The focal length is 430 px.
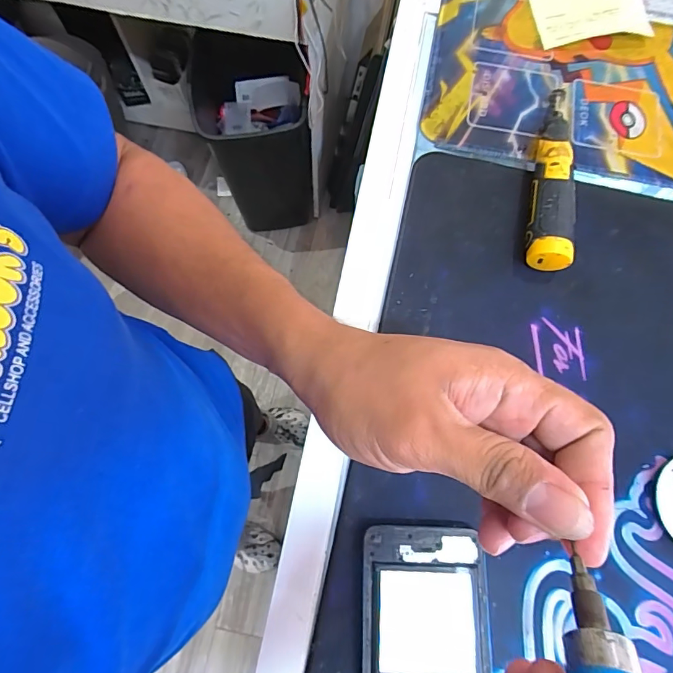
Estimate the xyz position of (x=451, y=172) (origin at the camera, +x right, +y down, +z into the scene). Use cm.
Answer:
(9.6, -13.7, 36.2)

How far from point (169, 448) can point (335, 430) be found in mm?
112

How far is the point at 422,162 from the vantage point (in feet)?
1.194

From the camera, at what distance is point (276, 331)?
220mm

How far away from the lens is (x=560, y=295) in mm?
329

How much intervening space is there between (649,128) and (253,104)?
4.044ft

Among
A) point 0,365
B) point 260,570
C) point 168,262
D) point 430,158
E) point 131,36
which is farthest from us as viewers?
point 131,36

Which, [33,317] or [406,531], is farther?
[406,531]

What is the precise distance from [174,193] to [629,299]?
1.123 ft

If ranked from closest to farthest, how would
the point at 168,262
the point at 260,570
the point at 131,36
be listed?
the point at 168,262, the point at 260,570, the point at 131,36

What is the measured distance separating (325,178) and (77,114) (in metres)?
1.362

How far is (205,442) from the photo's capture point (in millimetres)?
296

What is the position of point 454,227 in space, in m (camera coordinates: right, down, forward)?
(0.095, -0.087, 0.345)

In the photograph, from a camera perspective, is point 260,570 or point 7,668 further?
point 260,570

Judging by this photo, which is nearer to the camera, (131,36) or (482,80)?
(482,80)

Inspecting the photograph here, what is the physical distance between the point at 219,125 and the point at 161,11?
43.3cm

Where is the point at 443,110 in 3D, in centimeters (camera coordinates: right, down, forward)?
(9.4, -19.9, 38.1)

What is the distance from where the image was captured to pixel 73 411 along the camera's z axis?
16.7cm

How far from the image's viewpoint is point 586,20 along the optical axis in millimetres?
402

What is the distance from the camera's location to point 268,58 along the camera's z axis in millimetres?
1425

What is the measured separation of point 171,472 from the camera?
9.52 inches

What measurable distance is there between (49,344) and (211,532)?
7.70 inches

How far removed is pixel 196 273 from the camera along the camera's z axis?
0.853 feet
